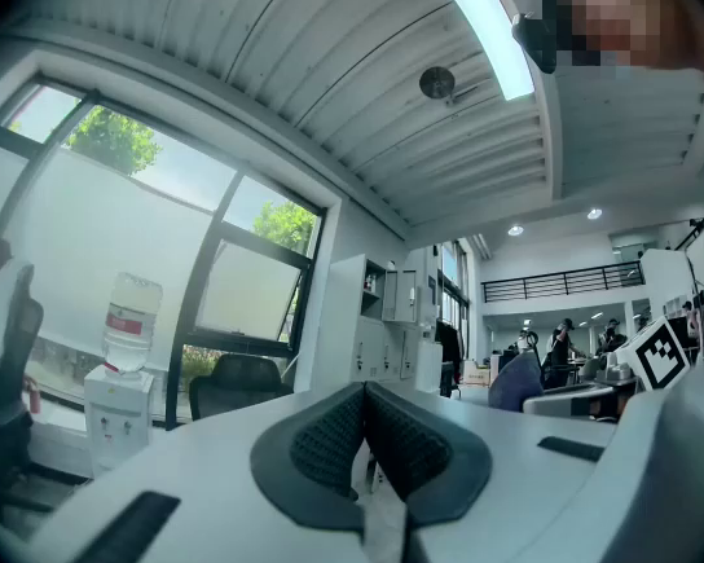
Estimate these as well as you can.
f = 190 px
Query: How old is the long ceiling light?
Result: Can't tell from the photo
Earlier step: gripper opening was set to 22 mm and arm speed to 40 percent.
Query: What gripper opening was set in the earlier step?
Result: The gripper opening was set to 22 mm.
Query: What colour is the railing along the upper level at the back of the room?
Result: The railing is black.
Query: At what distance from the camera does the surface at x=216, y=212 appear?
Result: 1.44 m.
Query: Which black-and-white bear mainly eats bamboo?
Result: The giant panda
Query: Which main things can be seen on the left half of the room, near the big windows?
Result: A water dispenser, office chairs and lockers
